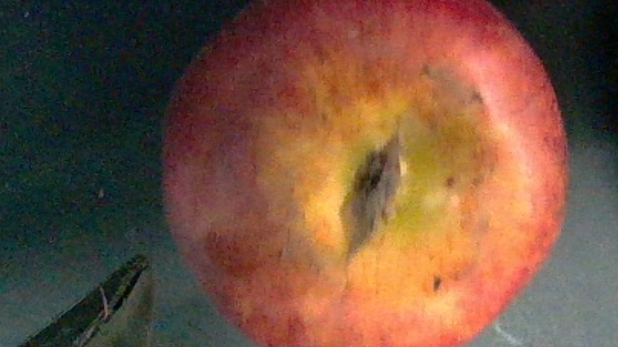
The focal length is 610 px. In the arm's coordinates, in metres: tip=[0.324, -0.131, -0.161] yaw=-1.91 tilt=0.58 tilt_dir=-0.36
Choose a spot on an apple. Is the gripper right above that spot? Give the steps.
Apple: at (365, 160)
Going straight down, the gripper lands at: (402, 282)
Gap right in the image ≈ -0.007 m
Gap up in the image ≈ 0.019 m
Image right, in the arm's axes = (cos(yaw), sin(yaw)) = (cos(-1.91), sin(-1.91)) = (-0.333, -0.943)
Image up, in the arm's axes = (-sin(yaw), cos(yaw)) = (0.943, -0.333)
Move = gap right * image right + gap up * image up = -0.007 * (-0.333, -0.943) + 0.019 * (0.943, -0.333) = (0.020, 0.000) m
New position = tip + move = (0.324, -0.131) + (0.020, 0.000) = (0.344, -0.131) m
Distance to move = sqrt(0.020^2 + 0.000^2) = 0.02000 m
Lined up (within 0.02 m)? 0.02000 >= 0.02, so no
